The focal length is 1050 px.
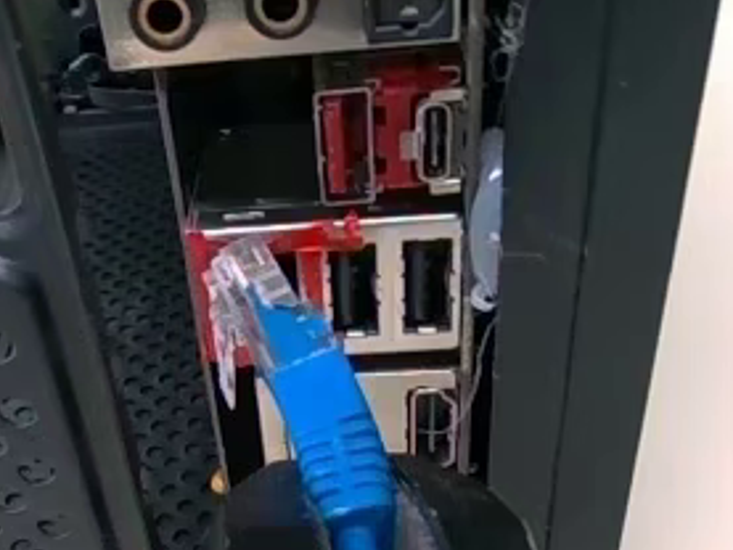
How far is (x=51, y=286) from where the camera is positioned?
11.9 cm

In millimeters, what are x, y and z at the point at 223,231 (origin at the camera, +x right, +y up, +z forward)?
(-17, 5, 121)

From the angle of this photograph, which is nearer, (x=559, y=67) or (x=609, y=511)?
(x=559, y=67)

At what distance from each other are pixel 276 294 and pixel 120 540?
0.170ft

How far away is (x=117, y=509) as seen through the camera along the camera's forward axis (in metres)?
0.14

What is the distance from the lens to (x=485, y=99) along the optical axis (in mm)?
117

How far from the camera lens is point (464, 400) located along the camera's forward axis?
13.8cm

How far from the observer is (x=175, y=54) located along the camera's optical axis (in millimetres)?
108

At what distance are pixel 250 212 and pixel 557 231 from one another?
0.04 m

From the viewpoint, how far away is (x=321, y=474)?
85mm

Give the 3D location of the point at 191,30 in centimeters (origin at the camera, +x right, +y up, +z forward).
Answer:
(-1.7, 2.4, 10.5)

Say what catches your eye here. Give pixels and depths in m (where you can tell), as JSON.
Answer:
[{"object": "blue ethernet cable", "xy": [332, 458]}, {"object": "port", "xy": [355, 289], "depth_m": 0.128}]

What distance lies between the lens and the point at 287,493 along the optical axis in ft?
0.27

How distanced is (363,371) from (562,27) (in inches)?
1.91

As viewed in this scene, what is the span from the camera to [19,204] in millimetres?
113
